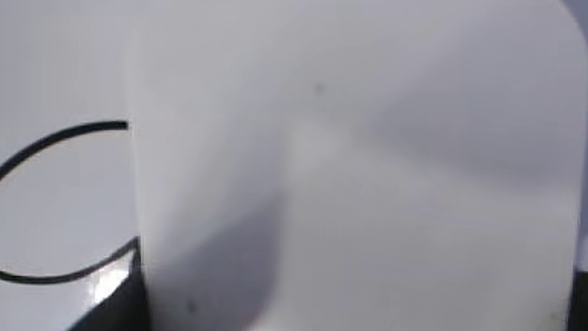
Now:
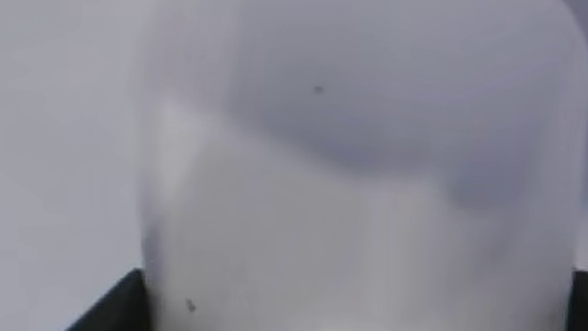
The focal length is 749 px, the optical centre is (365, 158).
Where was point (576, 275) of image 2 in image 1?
on the gripper
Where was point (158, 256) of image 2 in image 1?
moved
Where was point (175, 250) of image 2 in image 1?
moved
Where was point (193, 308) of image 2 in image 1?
moved
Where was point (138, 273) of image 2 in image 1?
on the gripper
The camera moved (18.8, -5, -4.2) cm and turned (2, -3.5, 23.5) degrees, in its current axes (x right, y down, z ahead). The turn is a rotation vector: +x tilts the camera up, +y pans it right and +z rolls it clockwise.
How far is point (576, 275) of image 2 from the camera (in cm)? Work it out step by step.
Same point in image 1: it moves with the camera, so can't triangulate
Depth by eye ~ 11.2 cm
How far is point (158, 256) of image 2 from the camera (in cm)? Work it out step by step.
Same point in image 1: it moved, so can't triangulate
Depth by eye ~ 10.6 cm
